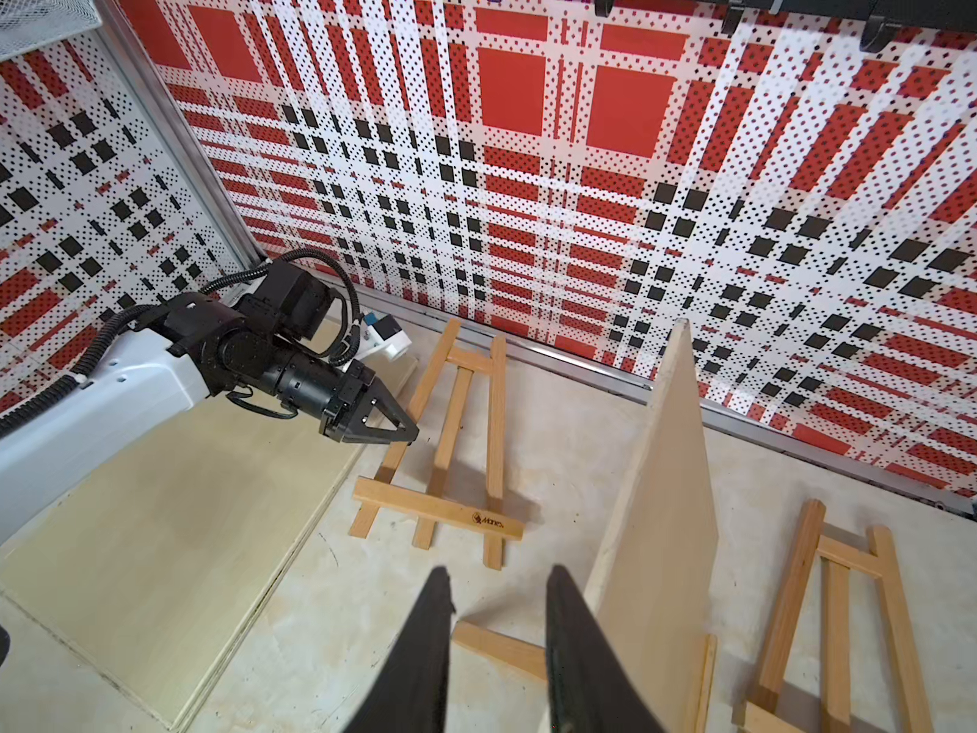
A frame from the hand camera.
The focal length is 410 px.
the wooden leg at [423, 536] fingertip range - 429 millimetres.
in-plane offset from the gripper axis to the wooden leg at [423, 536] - Left by 83 millimetres, down by 306 millimetres.
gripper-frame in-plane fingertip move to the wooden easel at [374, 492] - Left by 138 millimetres, down by 253 millimetres.
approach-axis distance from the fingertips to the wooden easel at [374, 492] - 300 millimetres.
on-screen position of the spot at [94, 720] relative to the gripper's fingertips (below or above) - Below.
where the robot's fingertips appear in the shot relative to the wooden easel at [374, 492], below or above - Below.
